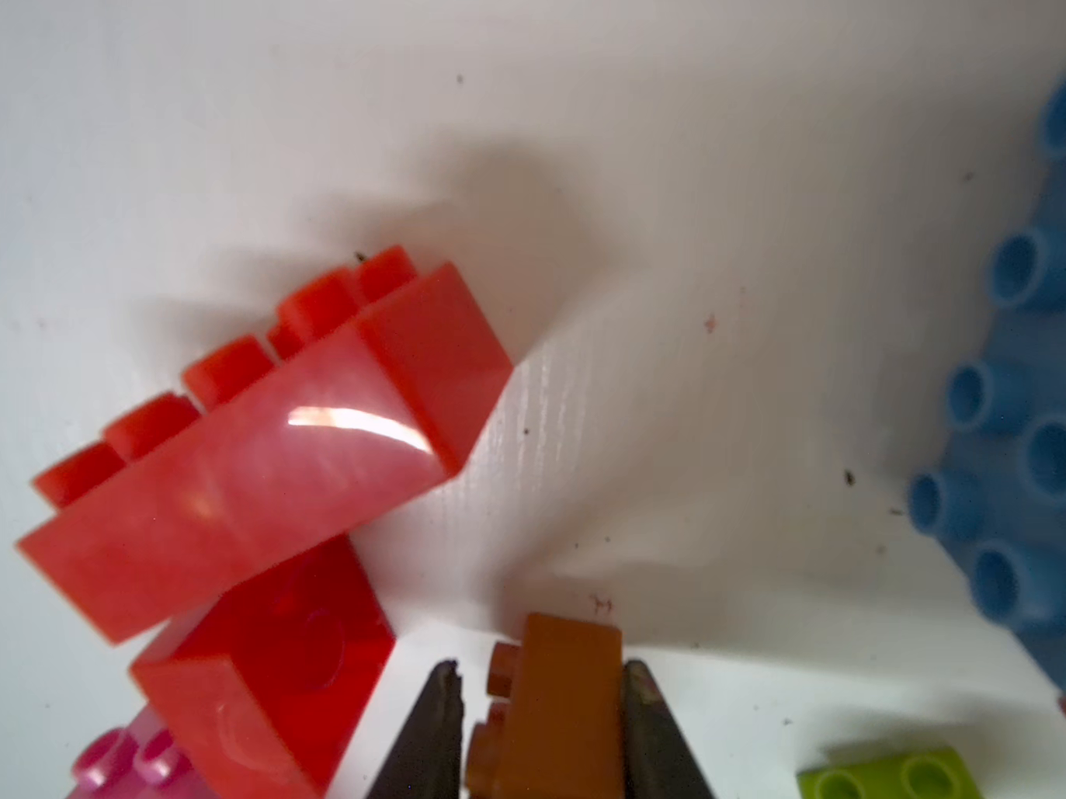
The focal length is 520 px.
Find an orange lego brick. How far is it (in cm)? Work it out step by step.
Pixel: (546, 742)
Opposite edges: (469, 743), (621, 750)
Size in pixels = √((621 - 469)² + (750 - 743)²) = 152 px
Physical size ≈ 2.4 cm
Distance = focal length × physical size / size in pixels = 520 × 2.4 / 152 = 8.2 cm
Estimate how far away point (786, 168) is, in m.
0.072
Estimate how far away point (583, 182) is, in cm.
7.5
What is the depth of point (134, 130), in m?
0.078
